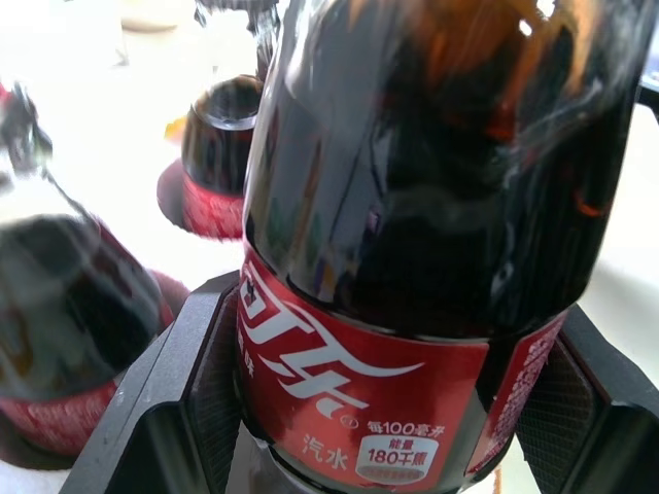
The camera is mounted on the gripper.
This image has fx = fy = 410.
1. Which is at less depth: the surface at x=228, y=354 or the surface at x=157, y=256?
surface at x=228, y=354
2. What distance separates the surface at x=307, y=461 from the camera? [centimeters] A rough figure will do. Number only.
7
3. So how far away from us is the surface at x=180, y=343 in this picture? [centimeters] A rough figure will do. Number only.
7
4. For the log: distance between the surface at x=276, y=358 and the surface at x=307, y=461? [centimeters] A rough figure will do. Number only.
2
